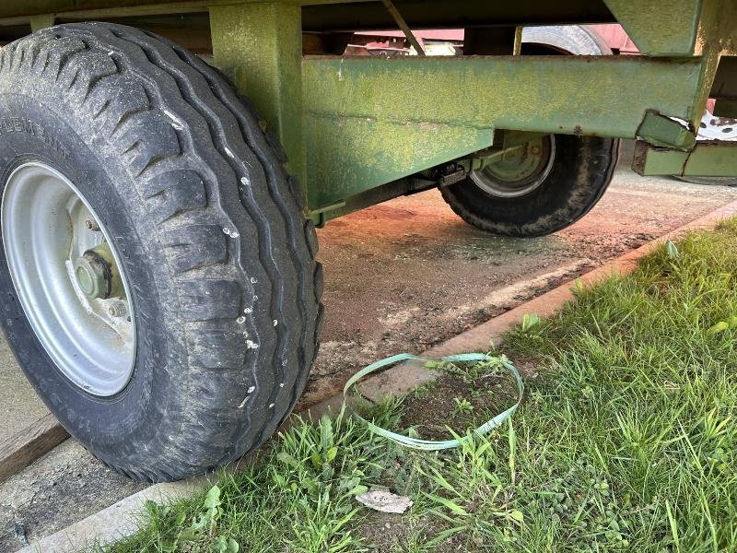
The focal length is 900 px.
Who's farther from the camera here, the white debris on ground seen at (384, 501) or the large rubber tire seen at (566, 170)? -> Farther: the large rubber tire
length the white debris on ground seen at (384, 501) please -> I'd guess 0.4 ft.
